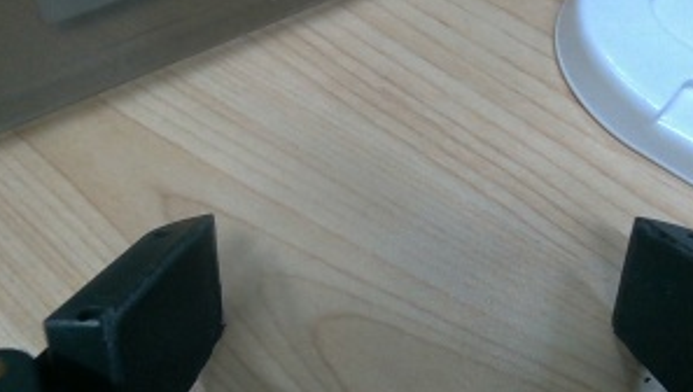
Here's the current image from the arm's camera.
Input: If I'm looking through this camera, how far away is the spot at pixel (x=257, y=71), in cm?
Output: About 13.6 cm.
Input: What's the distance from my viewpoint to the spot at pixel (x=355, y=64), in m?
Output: About 0.136 m.
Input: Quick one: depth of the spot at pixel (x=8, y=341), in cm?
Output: About 10.2 cm.
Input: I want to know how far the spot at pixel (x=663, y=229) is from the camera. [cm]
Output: About 7.6 cm.
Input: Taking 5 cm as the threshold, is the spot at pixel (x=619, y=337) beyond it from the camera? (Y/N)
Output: Y.
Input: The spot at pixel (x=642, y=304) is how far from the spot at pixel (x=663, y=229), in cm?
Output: About 1.3 cm.
